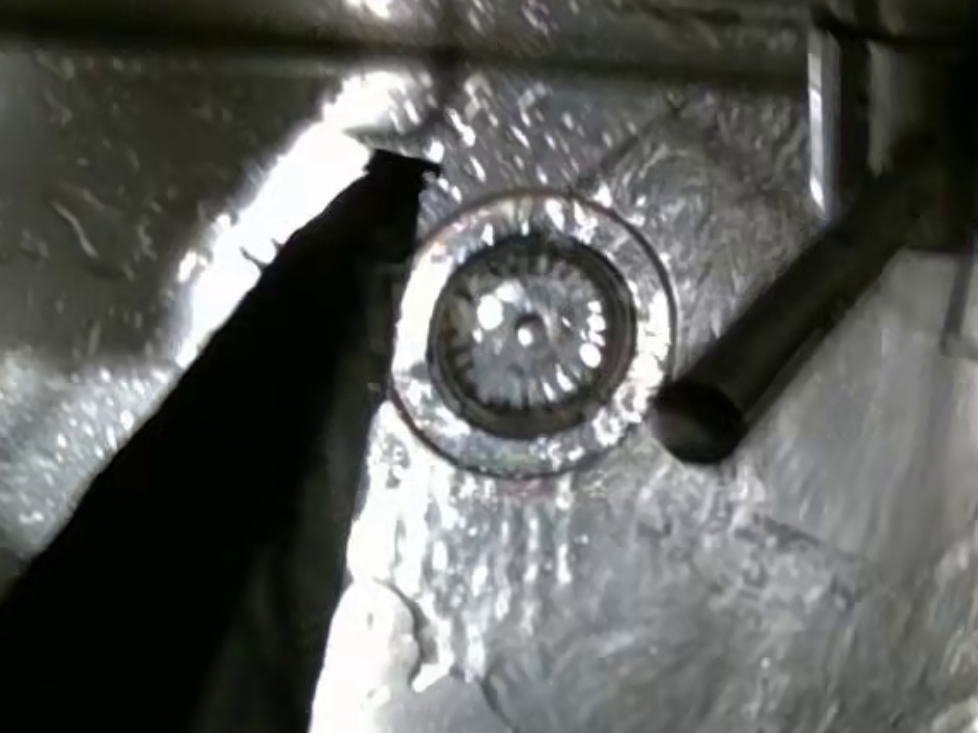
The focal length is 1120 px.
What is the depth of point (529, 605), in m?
0.469
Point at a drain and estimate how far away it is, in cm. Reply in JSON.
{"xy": [534, 301], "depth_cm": 43.3}
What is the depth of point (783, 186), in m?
0.449
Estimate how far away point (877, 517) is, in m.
0.500
